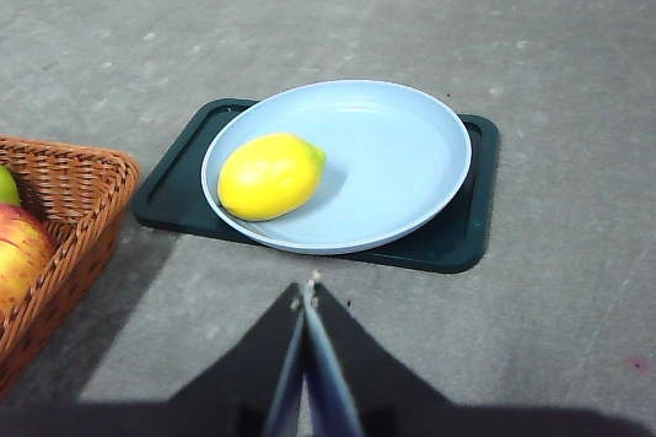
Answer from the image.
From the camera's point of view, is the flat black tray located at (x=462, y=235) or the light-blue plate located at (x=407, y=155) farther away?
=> the light-blue plate
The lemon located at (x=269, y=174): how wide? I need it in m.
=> 0.070 meters
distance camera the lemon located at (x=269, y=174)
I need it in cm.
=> 36.7 centimeters
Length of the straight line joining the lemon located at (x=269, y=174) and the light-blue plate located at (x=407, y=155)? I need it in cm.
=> 12.0 centimeters
